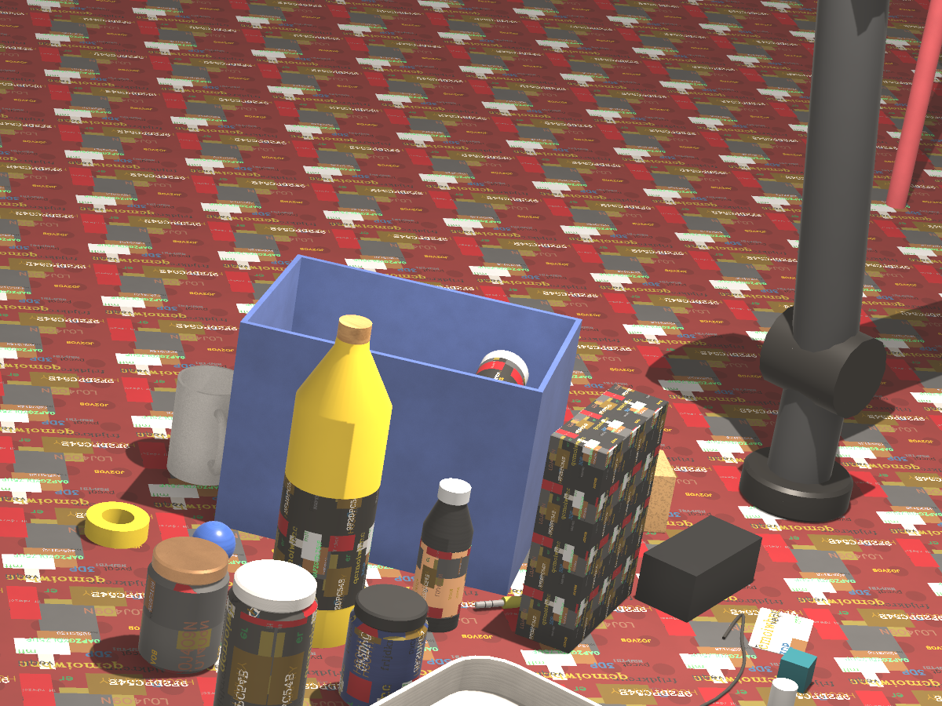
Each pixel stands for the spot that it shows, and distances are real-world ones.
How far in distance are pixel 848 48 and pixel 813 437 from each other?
450 millimetres

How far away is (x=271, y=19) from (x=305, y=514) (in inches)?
75.33

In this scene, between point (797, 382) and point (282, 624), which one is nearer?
point (282, 624)

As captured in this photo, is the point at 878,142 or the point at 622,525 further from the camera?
the point at 878,142

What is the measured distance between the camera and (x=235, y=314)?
336.1 centimetres

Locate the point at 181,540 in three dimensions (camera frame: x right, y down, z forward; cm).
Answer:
(-25.9, 16.8, 260.4)

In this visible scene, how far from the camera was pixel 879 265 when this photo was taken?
3.83 metres

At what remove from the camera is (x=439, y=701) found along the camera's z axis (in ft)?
8.58

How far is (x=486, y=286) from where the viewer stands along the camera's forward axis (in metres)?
3.56

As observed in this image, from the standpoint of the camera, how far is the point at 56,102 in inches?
154.76

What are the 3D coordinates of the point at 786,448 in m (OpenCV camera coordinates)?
(0.335, 0.101, 3.079)

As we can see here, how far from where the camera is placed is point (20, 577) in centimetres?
271.4

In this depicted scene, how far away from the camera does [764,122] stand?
4.32 metres

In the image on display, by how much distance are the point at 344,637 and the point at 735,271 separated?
3.933 ft

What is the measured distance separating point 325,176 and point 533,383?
94.4 centimetres

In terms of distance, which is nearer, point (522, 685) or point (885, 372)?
point (522, 685)

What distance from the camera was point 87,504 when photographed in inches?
112.97
